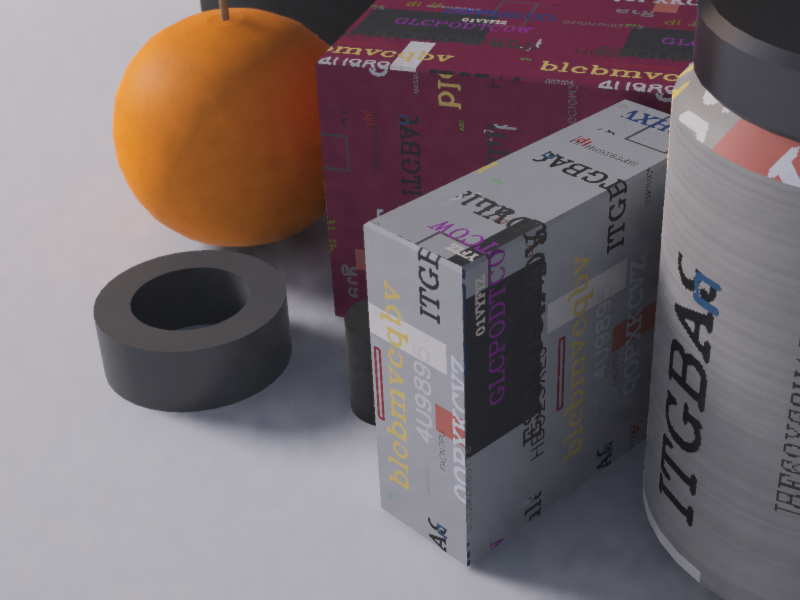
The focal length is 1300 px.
Work out whether point (232, 579) or point (265, 276) is the more distant one.
Answer:
point (265, 276)
Let me know the depth of the box near (517, 328).
Answer:
10.4 inches
How far is point (635, 429) from me, looking through this camera?
Answer:
12.4 inches
What distance separates point (268, 287) from the camera?
Answer:
13.9 inches
what depth is point (557, 86) at
Answer:
12.4 inches
Let me know the depth of point (652, 270).
Answer:
11.5 inches
What distance is point (613, 62) from the camera at?
Answer:
12.7 inches
